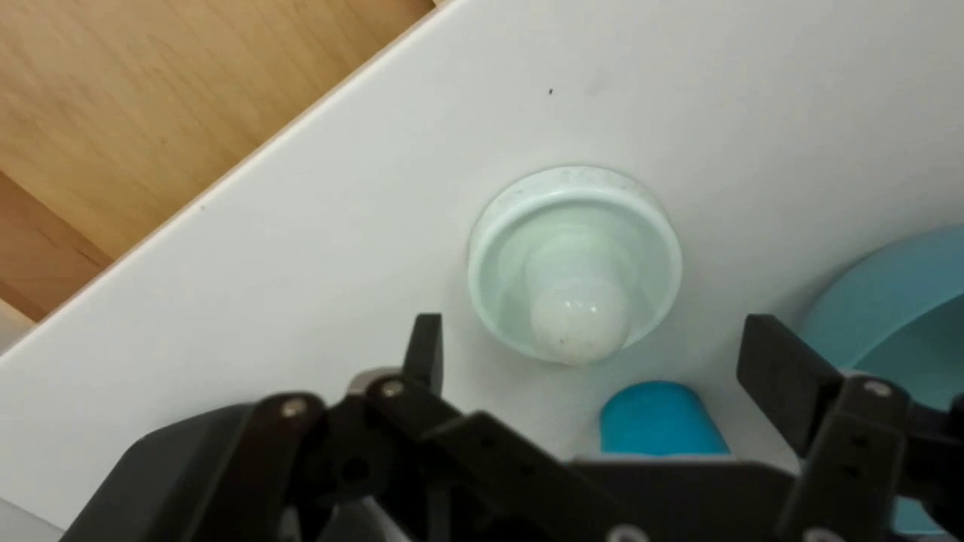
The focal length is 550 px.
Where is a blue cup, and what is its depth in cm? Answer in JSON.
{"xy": [662, 421], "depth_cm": 29.5}
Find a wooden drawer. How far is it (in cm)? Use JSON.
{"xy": [188, 91], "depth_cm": 40.2}
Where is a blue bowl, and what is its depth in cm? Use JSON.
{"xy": [897, 290], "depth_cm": 22.7}
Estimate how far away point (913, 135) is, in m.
0.244
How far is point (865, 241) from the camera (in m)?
0.273
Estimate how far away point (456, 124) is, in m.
0.245
